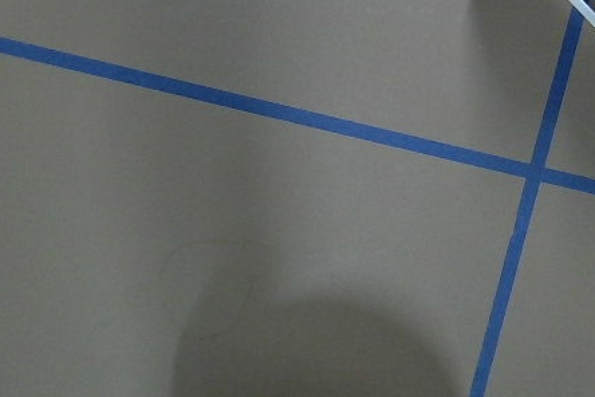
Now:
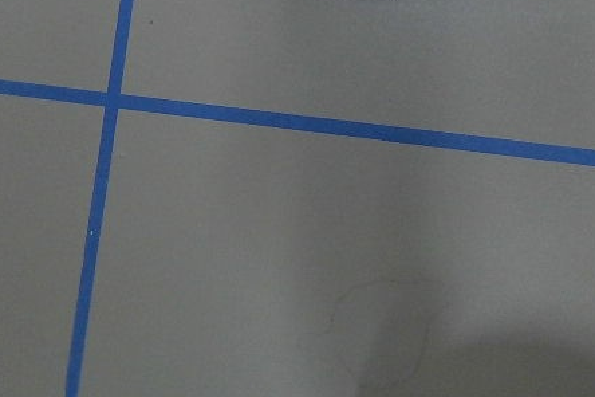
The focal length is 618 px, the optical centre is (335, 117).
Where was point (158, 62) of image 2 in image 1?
out of view
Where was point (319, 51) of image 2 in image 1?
[174, 10]
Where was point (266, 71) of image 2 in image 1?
[116, 23]
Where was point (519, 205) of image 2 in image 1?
[348, 182]
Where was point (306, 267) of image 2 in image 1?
[140, 222]
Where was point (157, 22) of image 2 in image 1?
out of view
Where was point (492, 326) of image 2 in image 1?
[310, 288]
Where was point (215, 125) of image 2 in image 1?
[56, 71]
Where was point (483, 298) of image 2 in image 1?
[305, 262]
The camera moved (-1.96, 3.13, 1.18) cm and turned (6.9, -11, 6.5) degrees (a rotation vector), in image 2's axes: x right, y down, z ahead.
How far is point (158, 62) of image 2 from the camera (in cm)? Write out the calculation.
Same point in image 1: out of view, so can't triangulate
Estimated depth ≈ 42.9 cm
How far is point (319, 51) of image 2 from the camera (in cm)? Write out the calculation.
Same point in image 1: (174, 10)
Lens distortion: small
Corrected for the turn = (174, 10) rotated by (-6.9, 11, -6.5) degrees = (291, 99)
Shift in y = 99 - 51 = 48 px
Pixels from centre = 99 - 117 = -18 px
Depth = (focal length * move down - pixels from centre * move ahead) / shift = (618 * 3.13 - (-18) * 1.18) / 48 = (1934.34 - (-21.24)) / 48 = 1955.58 / 48 = 40.7 cm
